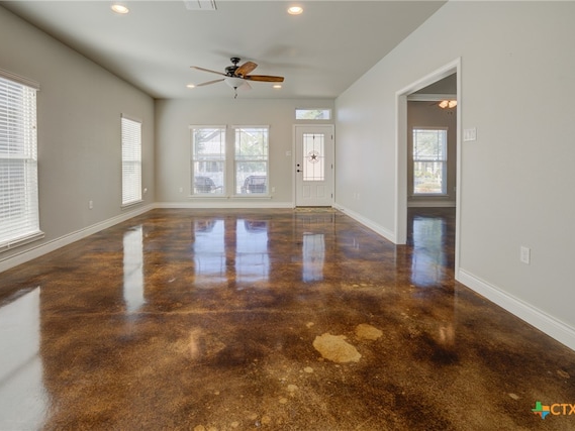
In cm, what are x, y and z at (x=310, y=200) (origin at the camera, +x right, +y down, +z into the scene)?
(61, -40, 916)

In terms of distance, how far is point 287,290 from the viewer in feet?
10.0

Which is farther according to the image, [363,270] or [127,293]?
[363,270]

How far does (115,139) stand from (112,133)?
0.16 metres

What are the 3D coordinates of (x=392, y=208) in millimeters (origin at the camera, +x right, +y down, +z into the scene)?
(1520, -102, 5022)

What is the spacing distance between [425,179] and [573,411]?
827cm

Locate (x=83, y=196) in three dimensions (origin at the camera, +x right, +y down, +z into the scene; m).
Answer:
(-3.10, -0.29, 5.39)

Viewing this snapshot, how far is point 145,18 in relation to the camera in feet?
13.1

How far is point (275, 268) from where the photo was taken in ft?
12.1

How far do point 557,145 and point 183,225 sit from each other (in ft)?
18.5

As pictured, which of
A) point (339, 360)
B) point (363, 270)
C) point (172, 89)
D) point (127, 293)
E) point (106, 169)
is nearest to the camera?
point (339, 360)

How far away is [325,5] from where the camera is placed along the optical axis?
363 cm

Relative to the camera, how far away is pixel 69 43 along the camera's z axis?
188 inches

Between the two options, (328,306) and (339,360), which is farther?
(328,306)

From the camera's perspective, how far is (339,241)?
197 inches

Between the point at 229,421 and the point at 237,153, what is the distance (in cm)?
801

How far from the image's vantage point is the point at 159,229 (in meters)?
6.04

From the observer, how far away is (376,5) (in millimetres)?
3588

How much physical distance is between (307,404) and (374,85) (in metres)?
5.37

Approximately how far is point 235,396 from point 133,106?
7.25 metres

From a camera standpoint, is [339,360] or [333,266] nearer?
[339,360]

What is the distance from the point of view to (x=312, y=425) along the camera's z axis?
144cm

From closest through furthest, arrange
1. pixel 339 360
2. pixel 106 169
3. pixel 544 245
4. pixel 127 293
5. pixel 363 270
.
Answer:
pixel 339 360 < pixel 544 245 < pixel 127 293 < pixel 363 270 < pixel 106 169
